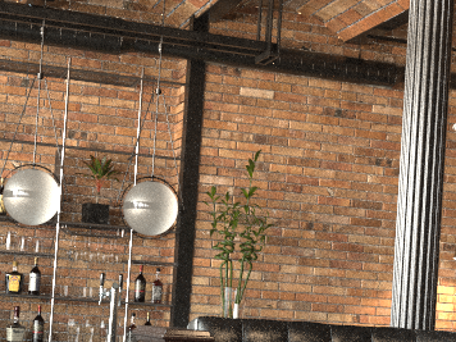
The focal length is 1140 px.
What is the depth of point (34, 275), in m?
8.582
